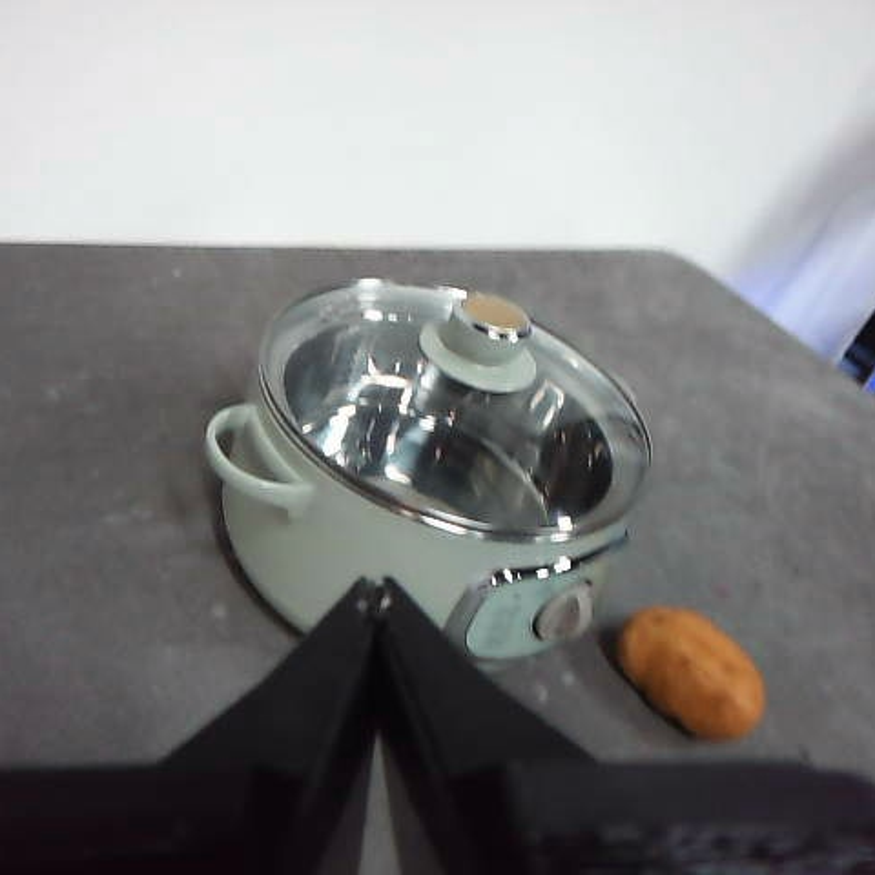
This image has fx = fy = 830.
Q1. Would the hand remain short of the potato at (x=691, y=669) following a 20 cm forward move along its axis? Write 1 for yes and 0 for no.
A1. 1

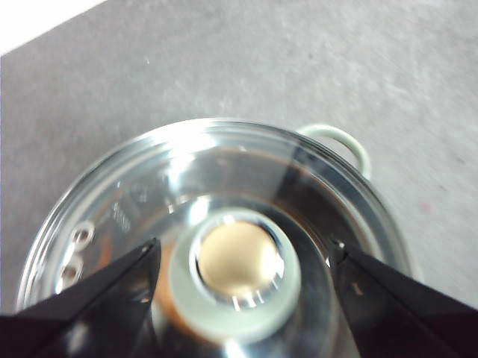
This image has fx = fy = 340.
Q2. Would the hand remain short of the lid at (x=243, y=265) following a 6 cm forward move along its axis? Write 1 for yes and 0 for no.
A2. 0

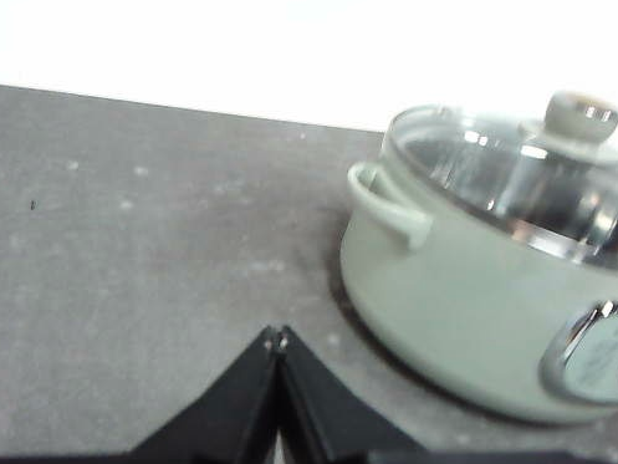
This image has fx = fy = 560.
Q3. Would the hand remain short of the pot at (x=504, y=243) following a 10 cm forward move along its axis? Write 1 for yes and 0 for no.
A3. 1

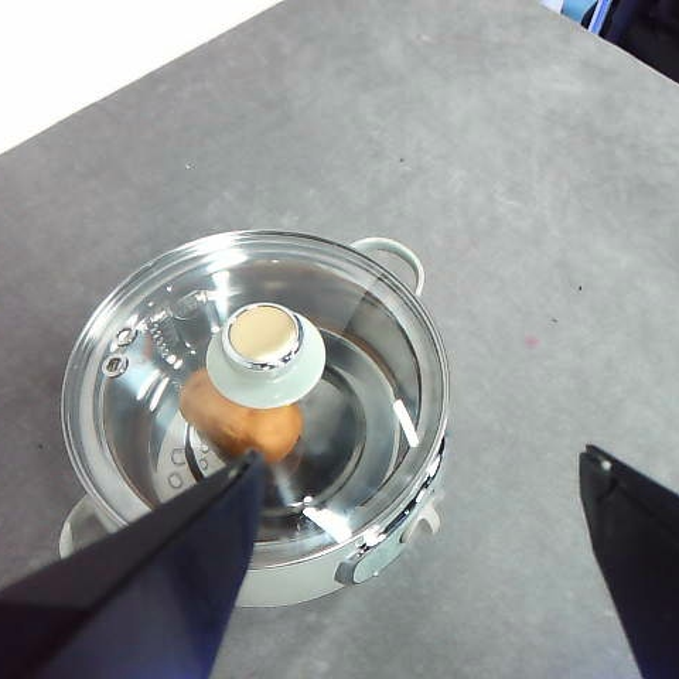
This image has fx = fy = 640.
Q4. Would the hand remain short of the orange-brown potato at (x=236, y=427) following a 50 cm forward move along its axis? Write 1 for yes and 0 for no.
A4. 0

